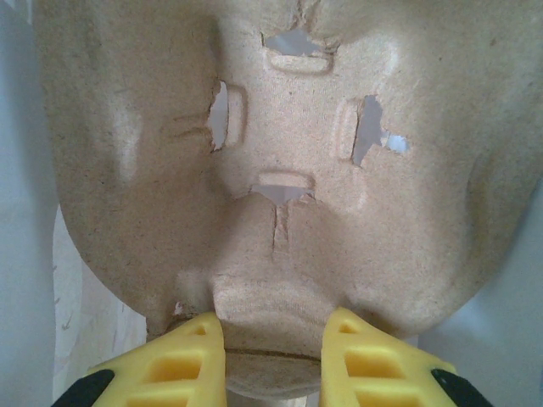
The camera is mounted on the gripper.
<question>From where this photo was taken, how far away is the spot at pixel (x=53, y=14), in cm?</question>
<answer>6.0 cm.</answer>
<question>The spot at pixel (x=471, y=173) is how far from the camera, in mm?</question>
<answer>78 mm.</answer>
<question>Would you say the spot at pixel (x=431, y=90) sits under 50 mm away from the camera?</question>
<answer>No.</answer>
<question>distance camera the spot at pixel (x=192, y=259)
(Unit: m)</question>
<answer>0.092 m.</answer>
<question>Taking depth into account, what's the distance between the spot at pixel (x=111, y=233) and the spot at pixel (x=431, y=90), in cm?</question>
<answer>8.2 cm.</answer>
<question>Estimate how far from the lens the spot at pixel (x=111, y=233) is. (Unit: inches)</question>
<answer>3.0 in.</answer>
